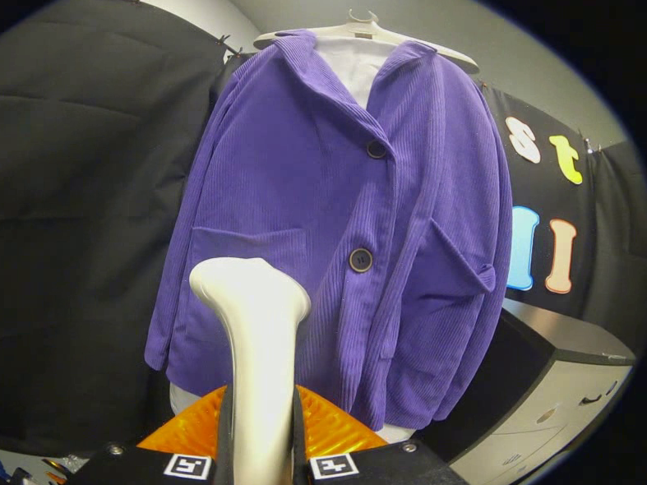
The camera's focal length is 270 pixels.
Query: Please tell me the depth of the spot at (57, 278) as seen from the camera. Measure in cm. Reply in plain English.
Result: The scene depth at the spot at (57, 278) is 43.8 cm.
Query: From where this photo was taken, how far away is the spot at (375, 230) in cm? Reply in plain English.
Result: From where the picture was taken, the spot at (375, 230) is about 22.8 cm away.
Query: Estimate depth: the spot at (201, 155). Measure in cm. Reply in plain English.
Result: The spot at (201, 155) lies at roughly 28.1 cm from the camera.
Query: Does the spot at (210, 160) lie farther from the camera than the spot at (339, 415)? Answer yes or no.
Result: Yes
